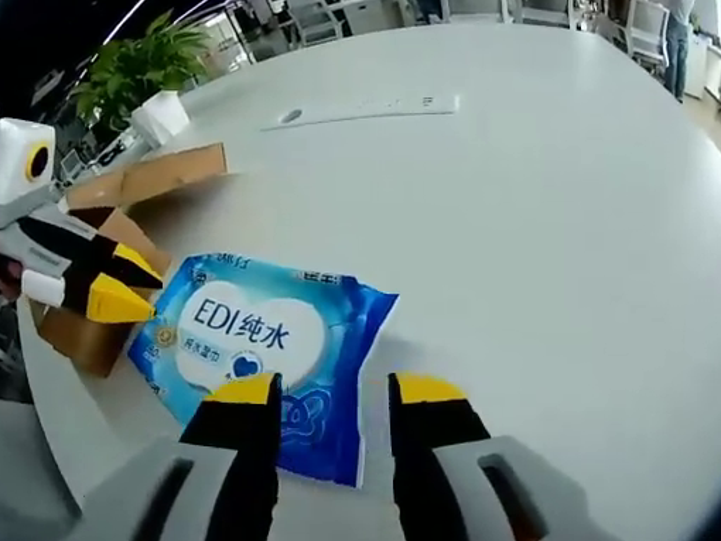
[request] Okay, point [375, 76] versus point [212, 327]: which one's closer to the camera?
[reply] Should be point [212, 327].
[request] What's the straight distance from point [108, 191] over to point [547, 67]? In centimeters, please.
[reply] My estimate is 81.5 centimeters.
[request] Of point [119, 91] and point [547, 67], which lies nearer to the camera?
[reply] point [547, 67]
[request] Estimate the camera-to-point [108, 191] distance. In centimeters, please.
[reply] Depth: 39.2 centimeters.
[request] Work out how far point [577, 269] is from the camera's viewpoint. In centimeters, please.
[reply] Around 16.3 centimeters.
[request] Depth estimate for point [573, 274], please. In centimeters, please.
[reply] Depth: 16.2 centimeters.
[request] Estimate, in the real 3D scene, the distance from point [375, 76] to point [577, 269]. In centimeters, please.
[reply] Roughly 44.1 centimeters in a straight line.
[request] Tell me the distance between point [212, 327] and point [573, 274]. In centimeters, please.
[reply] Somewhere around 23.6 centimeters.
